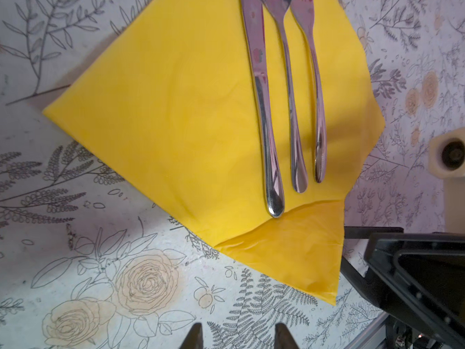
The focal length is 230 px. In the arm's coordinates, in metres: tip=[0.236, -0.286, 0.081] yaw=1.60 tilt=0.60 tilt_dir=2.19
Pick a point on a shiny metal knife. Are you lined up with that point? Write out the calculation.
Shiny metal knife: pixel (251, 1)
Where the gripper would land if it went straight down: (184, 269)
Gap right in the picture ≈ 0.045 m
Gap up in the picture ≈ 0.161 m
Picture right, in the arm's axes = (cos(yaw), sin(yaw)) = (cos(1.60), sin(1.60)) = (-0.029, 1.000)
Picture up, in the arm's axes = (-sin(yaw), cos(yaw)) = (-1.000, -0.029)
Move = gap right · picture right + gap up · picture up = 0.045 · (-0.029, 1.000) + 0.161 · (-1.000, -0.029) = (-0.162, 0.040) m
Target = tip + move = (0.236, -0.286) + (-0.162, 0.040) = (0.074, -0.246) m
Distance to move = √((-0.162)² + 0.040²) = 0.167 m
Lined up (within 0.02 m)? 0.167 ≥ 0.02, so no
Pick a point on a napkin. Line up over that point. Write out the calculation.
Napkin: pixel (159, 108)
Where the gripper would land if it went straight down: (184, 269)
Gap right in the picture ≈ -0.013 m
Gap up in the picture ≈ 0.094 m
Picture right, in the arm's axes = (cos(yaw), sin(yaw)) = (cos(1.60), sin(1.60)) = (-0.029, 1.000)
Picture up, in the arm's axes = (-sin(yaw), cos(yaw)) = (-1.000, -0.029)
Move = gap right · picture right + gap up · picture up = -0.013 · (-0.029, 1.000) + 0.094 · (-1.000, -0.029) = (-0.094, -0.016) m
Target = tip + move = (0.236, -0.286) + (-0.094, -0.016) = (0.142, -0.302) m
Distance to move = √((-0.094)² + (-0.016)²) = 0.095 m
Lined up to begin with (within 0.02 m)? 0.095 ≥ 0.02, so no
